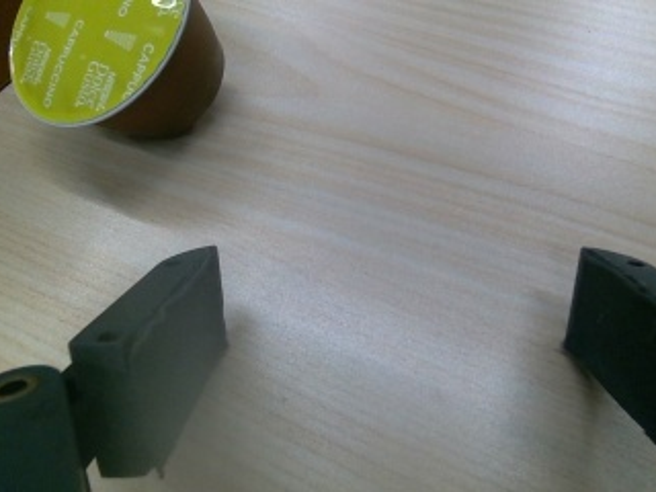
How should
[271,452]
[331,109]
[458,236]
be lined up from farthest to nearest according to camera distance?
1. [331,109]
2. [458,236]
3. [271,452]

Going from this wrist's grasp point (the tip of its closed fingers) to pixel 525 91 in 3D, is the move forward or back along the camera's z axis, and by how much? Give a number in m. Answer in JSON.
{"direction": "forward", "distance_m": 0.025}

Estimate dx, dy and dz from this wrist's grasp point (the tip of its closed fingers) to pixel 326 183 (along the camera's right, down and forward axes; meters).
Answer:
(-0.017, -0.024, 0.013)

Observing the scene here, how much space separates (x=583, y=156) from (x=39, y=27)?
0.15 meters

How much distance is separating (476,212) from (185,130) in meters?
0.09

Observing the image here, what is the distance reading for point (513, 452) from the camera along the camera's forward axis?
90 mm

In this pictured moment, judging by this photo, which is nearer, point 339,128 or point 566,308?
point 566,308

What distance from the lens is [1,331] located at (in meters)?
0.11

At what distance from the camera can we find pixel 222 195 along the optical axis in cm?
12.5

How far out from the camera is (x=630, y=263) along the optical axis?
7.8cm

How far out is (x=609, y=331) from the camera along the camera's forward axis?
0.247ft

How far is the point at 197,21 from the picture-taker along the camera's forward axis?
104 mm

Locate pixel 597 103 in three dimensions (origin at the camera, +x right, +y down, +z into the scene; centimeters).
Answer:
(8.4, -4.4, 13.2)

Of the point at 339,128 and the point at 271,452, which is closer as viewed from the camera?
the point at 271,452

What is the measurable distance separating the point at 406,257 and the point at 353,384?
3.4 centimetres

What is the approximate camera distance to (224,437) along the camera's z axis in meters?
0.10

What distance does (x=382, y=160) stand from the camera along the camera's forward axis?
128mm

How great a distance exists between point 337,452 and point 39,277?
8.6 centimetres

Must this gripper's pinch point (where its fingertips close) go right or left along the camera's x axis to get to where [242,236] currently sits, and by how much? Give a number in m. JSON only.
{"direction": "left", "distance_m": 0.039}

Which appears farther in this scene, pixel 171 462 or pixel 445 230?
pixel 445 230

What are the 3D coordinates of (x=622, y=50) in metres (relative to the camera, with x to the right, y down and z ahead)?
(0.099, -0.066, 0.142)

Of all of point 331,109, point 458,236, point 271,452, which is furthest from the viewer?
point 331,109

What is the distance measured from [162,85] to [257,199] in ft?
0.12

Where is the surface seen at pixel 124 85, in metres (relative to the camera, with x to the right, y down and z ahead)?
(-0.044, -0.035, 0.100)

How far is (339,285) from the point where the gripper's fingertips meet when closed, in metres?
0.01

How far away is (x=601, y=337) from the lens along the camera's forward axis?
0.08 m

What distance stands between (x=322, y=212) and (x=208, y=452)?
0.207 ft
